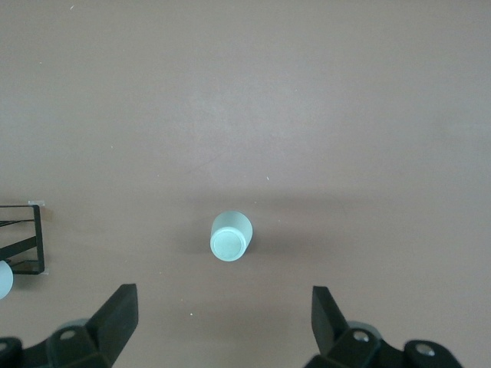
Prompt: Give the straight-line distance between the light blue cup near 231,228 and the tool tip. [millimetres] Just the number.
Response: 294

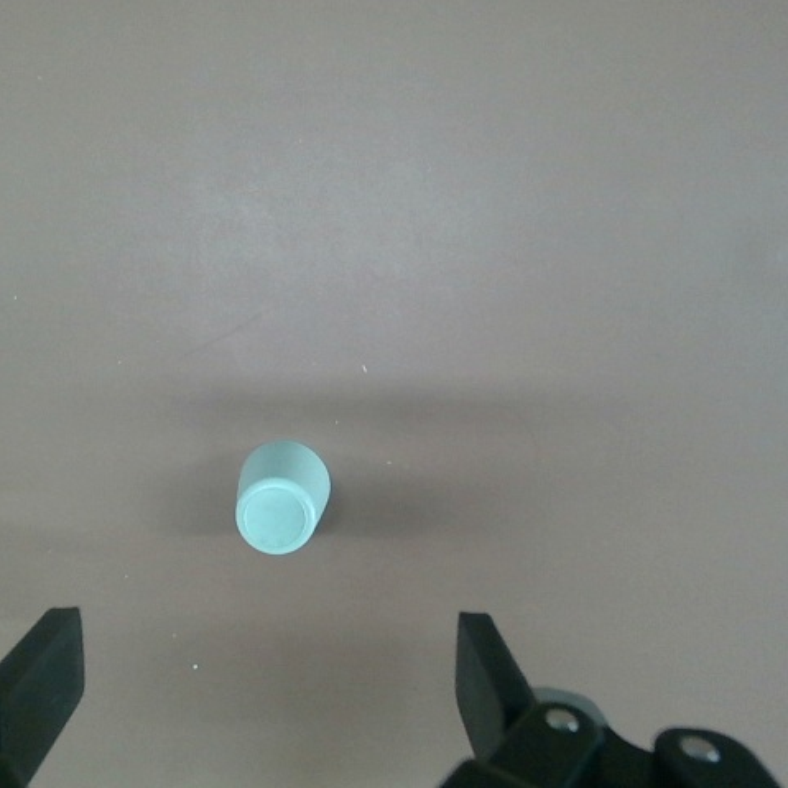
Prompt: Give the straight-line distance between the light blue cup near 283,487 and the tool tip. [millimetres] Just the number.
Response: 273

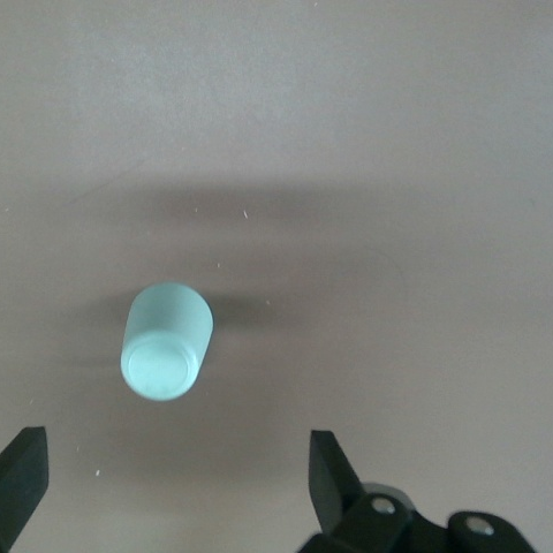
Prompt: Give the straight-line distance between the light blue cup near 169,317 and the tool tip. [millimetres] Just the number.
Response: 171

